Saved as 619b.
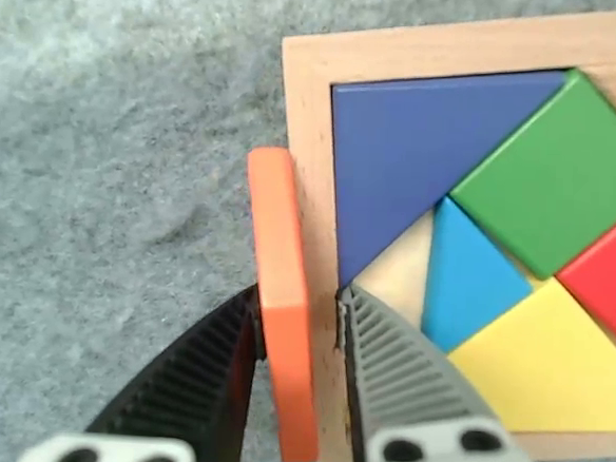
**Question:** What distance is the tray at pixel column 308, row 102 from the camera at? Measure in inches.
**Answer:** about 4.1 in

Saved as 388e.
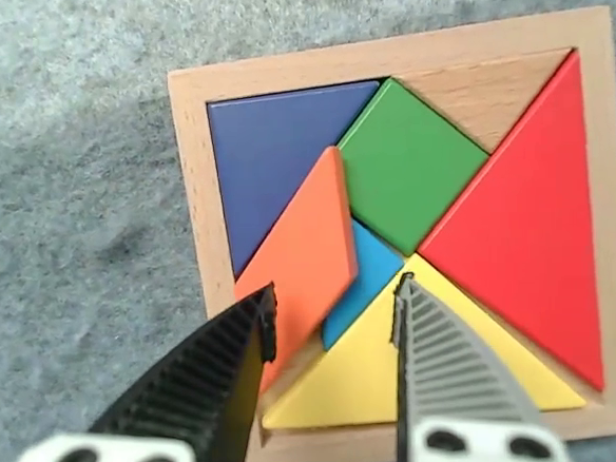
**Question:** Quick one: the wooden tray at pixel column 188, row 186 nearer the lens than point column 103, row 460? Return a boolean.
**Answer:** false

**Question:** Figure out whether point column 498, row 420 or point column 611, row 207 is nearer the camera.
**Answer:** point column 498, row 420

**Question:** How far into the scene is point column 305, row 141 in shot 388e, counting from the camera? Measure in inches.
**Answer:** about 5.1 in

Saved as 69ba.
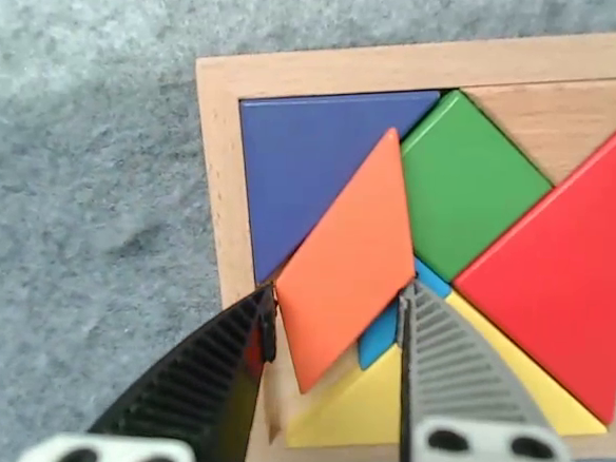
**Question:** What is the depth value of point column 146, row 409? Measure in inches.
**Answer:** about 3.3 in

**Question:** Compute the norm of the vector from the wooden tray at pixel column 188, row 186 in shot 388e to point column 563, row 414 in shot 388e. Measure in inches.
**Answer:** about 4.9 in

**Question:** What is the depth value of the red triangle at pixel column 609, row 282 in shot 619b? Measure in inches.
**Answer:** about 4.5 in

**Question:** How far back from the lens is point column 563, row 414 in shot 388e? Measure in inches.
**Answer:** about 5.4 in

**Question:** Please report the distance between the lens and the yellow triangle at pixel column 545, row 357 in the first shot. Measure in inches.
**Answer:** about 4.8 in

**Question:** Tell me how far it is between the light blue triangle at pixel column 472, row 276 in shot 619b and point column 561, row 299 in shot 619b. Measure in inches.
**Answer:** about 0.9 in

